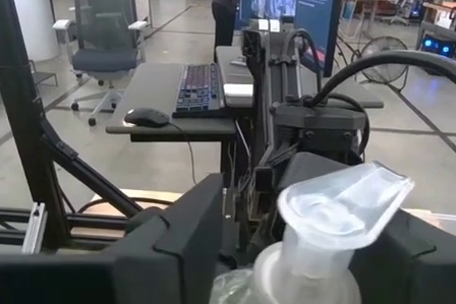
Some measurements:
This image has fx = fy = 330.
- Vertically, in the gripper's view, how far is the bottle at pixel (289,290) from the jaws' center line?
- 0.005 m down in the tool frame.
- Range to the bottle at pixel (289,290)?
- Somewhere near 0.075 m.
